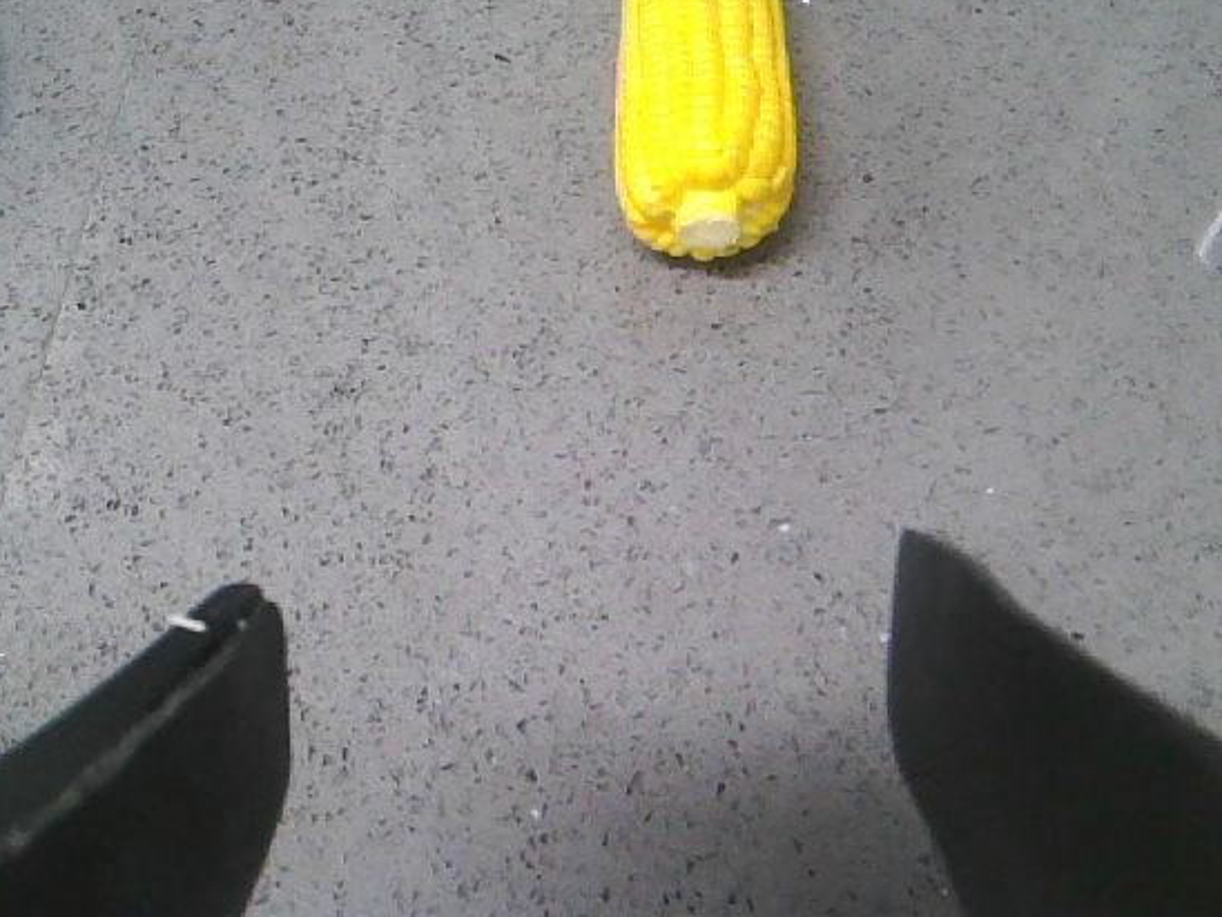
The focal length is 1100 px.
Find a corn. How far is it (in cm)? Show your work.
Position in the image: (705, 126)
Opposite edges: (621, 53), (786, 53)
Size in the image = 786 − 621 = 165 px
Physical size ≈ 4.7 cm
Depth = focal length × physical size ÷ size in the image = 1100 × 4.7 ÷ 165 = 31.3 cm
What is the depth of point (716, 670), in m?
0.257
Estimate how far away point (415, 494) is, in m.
0.282
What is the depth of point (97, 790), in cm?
7.6
